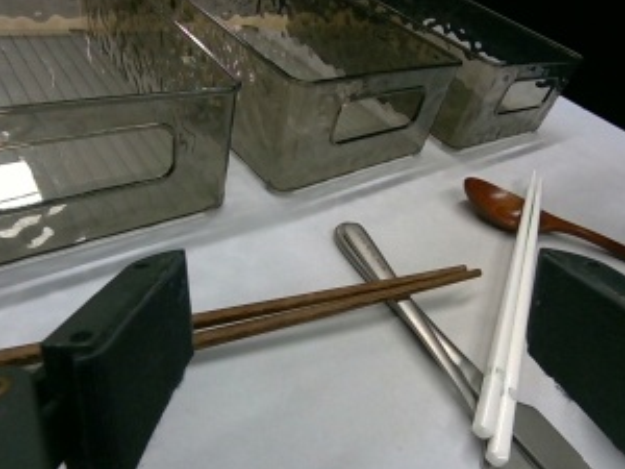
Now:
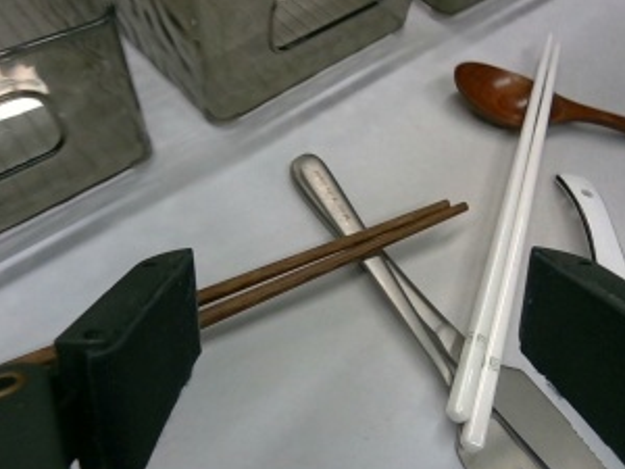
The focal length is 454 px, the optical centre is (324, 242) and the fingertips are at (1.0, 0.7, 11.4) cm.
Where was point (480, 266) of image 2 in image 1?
[492, 323]
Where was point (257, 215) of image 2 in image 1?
[306, 261]
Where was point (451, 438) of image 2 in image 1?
[476, 458]
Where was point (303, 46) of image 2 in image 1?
[352, 146]
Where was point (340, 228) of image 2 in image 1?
[377, 276]
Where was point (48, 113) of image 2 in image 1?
[172, 147]
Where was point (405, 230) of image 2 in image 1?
[431, 282]
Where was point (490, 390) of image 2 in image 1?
[510, 415]
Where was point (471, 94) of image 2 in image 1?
[476, 200]
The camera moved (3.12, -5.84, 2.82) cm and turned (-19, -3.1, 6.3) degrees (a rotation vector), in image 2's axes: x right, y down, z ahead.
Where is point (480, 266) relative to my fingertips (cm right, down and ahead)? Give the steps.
In image 1: (492, 323)
Lens distortion: small
Corrected for the turn = (492, 323) rotated by (19, 3.1, -6.3) degrees = (521, 150)
Shift in y = 150 - 266 = -116 px
Pixels from centre = 150 - 242 = -92 px
Depth = (focal length * move down - pixels from centre * move ahead) / shift = (454 * (-5.84) - (-92) * 2.82) / (-116) = (-2651.36 - (-259.44)) / (-116) = -2391.92 / (-116) = 20.6 cm
Right of the camera = (x - centre x) * depth / focal length = (480 - 324) * 20.6 / 454 = 7.1 cm
Down from the camera = (y - centre y) * depth / focal length = (266 - 242) * 20.6 / 454 = 1.1 cm
From the fingertips = (right, down, depth) - fingertips = (7.1, 1.1, 20.6) - (1.0, 0.7, 11.4) = (6.1, 0.4, 9.2) cm
If I closed now, would that point be between the fingertips? no
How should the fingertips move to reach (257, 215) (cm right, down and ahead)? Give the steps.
In image 1: (306, 261)
Lens distortion: small
Corrected for the turn = (306, 261) rotated by (19, 3.1, -6.3) degrees = (324, 108)
Shift in y = 108 - 215 = -107 px
Pixels from centre = 108 - 242 = -134 px
Depth = (focal length * move down - pixels from centre * move ahead) / shift = (454 * (-5.84) - (-134) * 2.82) / (-107) = (-2651.36 - (-377.88)) / (-107) = -2273.48 / (-107) = 21.2 cm
Right of the camera = (x - centre x) * depth / focal length = (257 - 324) * 21.2 / 454 = -3.1 cm
Down from the camera = (y - centre y) * depth / focal length = (215 - 242) * 21.2 / 454 = -1.3 cm
From the fingertips = (right, down, depth) - fingertips = (-3.1, -1.3, 21.2) - (1.0, 0.7, 11.4) = (-4.1, -2.0, 9.8) cm
If I closed now, would that point be between the fingertips? no
